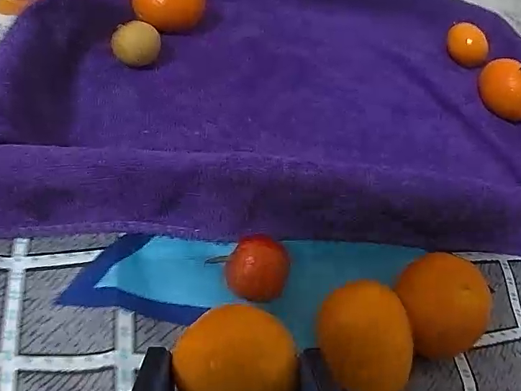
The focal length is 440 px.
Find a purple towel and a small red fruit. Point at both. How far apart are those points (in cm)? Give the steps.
Purple towel: pixel (314, 110), depth ≈ 21.1 cm
Small red fruit: pixel (259, 263), depth ≈ 14.5 cm
Gap in the image plane ≈ 8.0 cm
Depth gap = 21.1 − 14.5 = 6.6 cm
Distance = √(gap in the image plane² + depth gap²) = √(8.0² + 6.6²) = 10.4 cm
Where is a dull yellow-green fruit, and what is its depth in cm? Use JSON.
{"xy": [134, 42], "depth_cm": 19.7}
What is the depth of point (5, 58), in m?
0.16
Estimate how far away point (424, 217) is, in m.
0.16
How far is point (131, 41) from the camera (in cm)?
19.7
